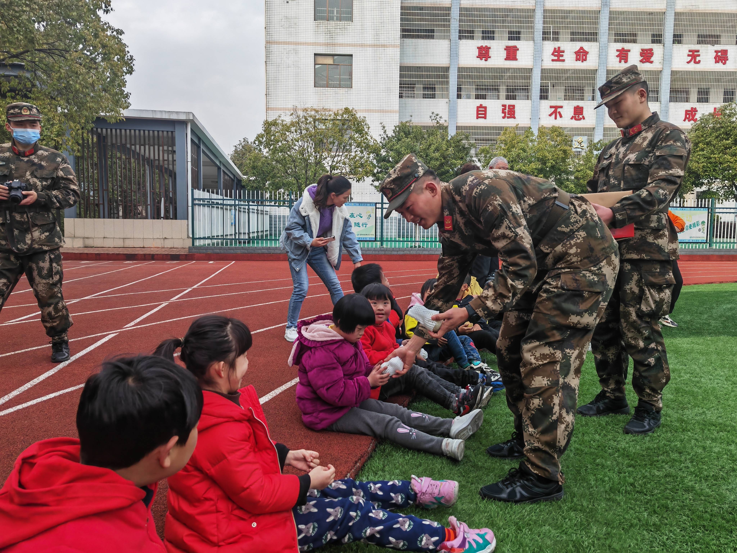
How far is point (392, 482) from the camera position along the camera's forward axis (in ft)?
7.58

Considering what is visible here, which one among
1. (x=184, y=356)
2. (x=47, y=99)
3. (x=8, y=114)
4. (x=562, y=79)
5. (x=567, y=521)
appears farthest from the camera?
(x=562, y=79)

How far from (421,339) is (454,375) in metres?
1.59

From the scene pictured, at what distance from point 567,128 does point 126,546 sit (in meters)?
32.9

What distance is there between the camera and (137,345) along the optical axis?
17.5 ft

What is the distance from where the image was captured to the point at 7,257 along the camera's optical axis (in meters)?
4.29

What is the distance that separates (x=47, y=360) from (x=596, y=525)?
452cm

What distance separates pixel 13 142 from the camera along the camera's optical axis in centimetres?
454

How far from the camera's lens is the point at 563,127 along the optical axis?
1182 inches

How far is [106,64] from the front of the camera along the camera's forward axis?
12.1 meters

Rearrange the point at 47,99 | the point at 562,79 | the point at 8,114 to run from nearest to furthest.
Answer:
the point at 8,114 → the point at 47,99 → the point at 562,79

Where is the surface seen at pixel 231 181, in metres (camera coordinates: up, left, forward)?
(6.48, 9.35, 35.50)

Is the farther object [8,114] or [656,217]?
[8,114]

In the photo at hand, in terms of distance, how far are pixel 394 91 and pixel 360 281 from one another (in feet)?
80.6

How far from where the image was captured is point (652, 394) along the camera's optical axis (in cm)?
322

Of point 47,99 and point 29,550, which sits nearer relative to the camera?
point 29,550

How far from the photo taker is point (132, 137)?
57.1 feet

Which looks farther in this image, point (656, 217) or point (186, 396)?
point (656, 217)

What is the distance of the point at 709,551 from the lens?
2.04 m

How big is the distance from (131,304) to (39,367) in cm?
337

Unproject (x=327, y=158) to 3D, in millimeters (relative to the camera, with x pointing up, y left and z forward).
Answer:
(4510, 1567, 19828)

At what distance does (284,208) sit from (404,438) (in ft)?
48.3

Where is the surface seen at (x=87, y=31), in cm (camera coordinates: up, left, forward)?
(552, 631, 1170)
